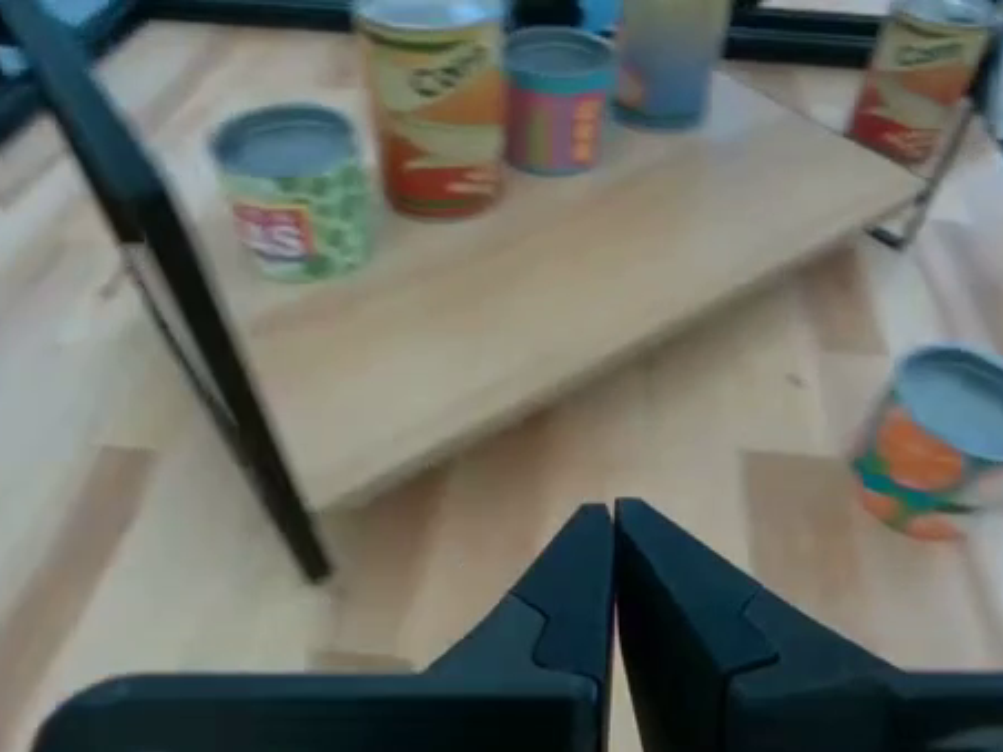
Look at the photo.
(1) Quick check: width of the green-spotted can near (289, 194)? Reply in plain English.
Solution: My estimate is 0.061 m.
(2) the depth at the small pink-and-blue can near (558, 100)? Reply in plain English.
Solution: The camera is 0.377 m from the small pink-and-blue can near (558, 100).
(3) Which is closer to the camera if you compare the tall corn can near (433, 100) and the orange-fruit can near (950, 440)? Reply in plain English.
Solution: The closer one is the orange-fruit can.
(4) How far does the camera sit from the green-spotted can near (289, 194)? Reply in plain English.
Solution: 0.303 m, roughly.
